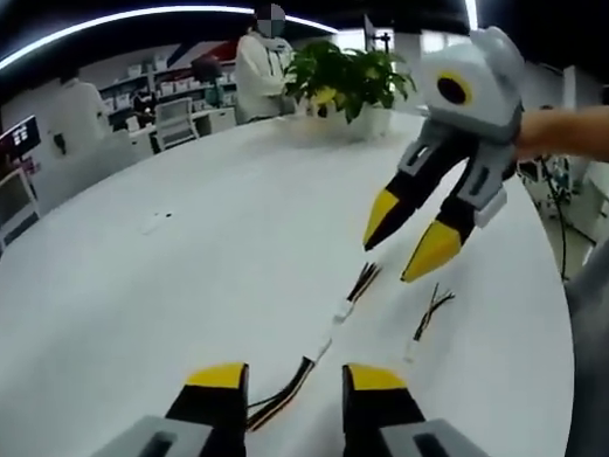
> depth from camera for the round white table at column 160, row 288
228 mm
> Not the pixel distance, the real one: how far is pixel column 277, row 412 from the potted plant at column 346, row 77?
705 mm
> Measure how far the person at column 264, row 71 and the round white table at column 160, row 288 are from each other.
1381 mm
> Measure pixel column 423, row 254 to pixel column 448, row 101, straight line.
114 mm
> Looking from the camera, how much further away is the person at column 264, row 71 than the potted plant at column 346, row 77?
631 mm
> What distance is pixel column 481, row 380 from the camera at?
127 mm
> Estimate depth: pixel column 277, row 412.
129 mm
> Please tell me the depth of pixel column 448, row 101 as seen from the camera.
138 mm
